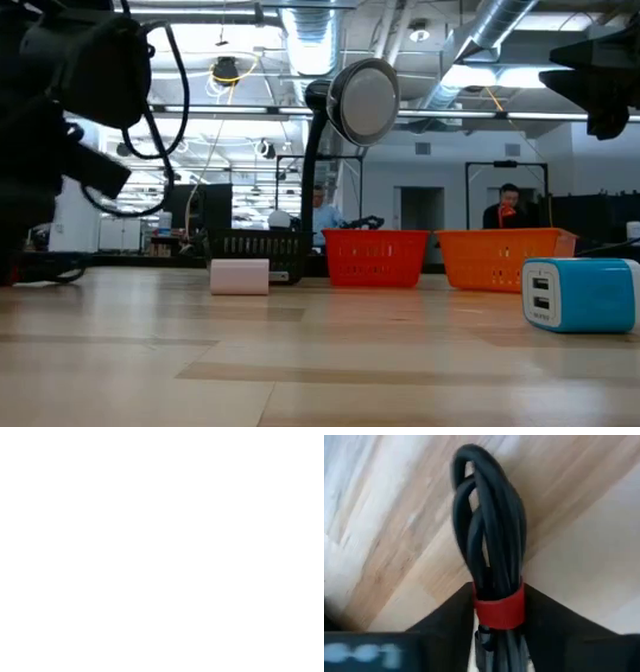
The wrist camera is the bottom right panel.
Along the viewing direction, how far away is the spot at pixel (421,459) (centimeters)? About 10.0 cm.
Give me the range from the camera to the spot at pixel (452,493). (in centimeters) About 10.2 cm.
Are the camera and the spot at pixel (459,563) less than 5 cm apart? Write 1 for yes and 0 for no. 0
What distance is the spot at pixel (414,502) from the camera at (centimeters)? About 10.9 cm.
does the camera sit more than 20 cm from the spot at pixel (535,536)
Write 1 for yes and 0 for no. 0
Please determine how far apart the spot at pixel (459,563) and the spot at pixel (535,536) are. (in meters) About 0.041 m.
